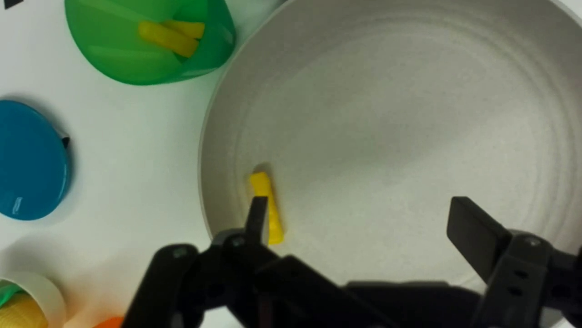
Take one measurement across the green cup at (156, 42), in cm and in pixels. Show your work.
Physical span ≈ 9.0 cm
Endpoints: (75, 42), (234, 42)
Apparent span = 234 - 75 = 159 px
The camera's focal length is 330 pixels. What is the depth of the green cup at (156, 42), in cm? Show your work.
Depth = focal length * physical span / apparent span = 330 * 9.0 / 159 = 18.7 cm
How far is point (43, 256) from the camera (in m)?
0.292
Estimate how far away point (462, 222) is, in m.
0.146
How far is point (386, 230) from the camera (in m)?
0.238
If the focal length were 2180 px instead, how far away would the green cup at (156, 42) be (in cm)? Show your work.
Depth = focal length * physical span / apparent span = 2180 * 9.0 / 159 = 123.4 cm
